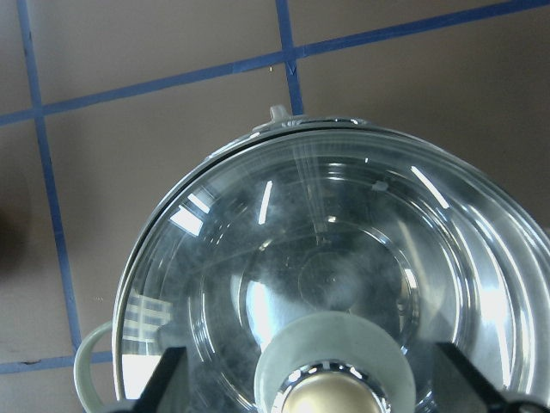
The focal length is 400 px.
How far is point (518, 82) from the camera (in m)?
0.318
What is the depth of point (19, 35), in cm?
37.4
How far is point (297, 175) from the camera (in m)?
0.240
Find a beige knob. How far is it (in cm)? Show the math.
Pixel: (329, 391)
Edge pixels: (290, 392), (371, 392)
Size in pixels = 371 - 290 = 81 px
True size ≈ 2.9 cm
Distance = focal length · true size / size in pixels = 400 · 2.9 / 81 = 14.3 cm
